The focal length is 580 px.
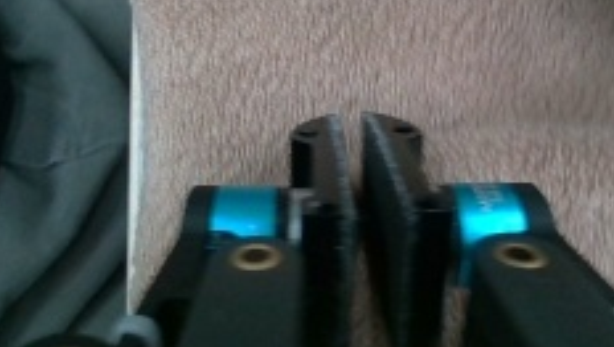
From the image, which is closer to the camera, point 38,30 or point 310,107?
point 310,107

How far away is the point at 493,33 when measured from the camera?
0.14 meters

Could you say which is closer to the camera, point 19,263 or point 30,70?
point 19,263

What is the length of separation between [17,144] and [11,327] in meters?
0.08

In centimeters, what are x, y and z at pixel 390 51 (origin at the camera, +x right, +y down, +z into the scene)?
(2.0, -3.0, 13.9)

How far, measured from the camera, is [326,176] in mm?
88

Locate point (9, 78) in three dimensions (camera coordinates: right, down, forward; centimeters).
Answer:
(-14.5, -4.7, 27.4)

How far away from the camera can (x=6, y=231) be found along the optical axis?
241mm

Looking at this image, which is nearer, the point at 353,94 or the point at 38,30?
the point at 353,94

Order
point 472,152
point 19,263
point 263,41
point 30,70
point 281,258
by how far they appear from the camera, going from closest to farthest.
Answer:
1. point 281,258
2. point 472,152
3. point 263,41
4. point 19,263
5. point 30,70

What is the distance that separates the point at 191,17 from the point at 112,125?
0.456 feet

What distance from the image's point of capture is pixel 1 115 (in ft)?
0.86

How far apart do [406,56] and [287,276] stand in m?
0.09

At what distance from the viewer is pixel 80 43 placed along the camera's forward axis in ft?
0.92

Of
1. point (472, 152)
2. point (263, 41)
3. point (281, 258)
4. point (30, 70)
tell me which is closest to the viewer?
point (281, 258)

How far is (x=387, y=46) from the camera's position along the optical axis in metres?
0.14

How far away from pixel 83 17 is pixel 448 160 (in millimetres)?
238

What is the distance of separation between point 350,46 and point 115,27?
190 mm

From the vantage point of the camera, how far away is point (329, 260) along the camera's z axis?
3.17 inches

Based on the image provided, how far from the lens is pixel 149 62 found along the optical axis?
0.480 feet

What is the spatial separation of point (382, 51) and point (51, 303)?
0.18 metres

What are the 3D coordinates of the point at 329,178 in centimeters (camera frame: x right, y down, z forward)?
(0.3, 0.1, 8.7)

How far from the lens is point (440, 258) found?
80mm
